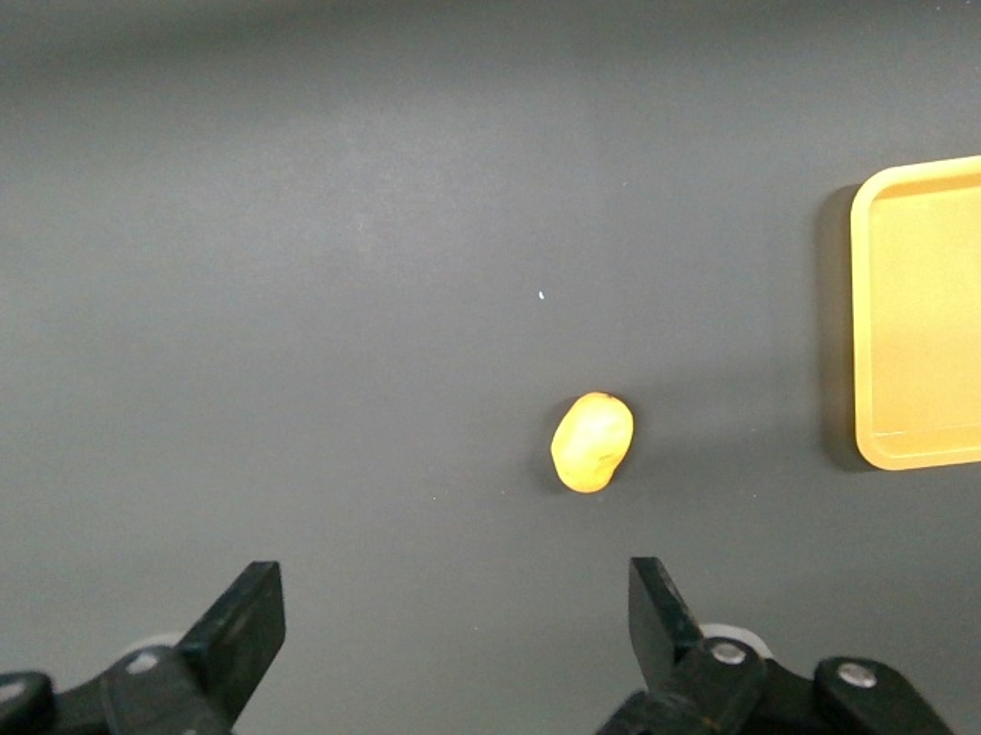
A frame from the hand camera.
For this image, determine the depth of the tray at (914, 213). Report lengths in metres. about 0.510 metres
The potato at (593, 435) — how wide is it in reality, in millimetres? about 63 millimetres
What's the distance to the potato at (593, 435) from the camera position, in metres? about 0.506 metres
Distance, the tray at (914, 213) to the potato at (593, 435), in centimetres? about 33.9 centimetres
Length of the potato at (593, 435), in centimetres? about 8.8 centimetres
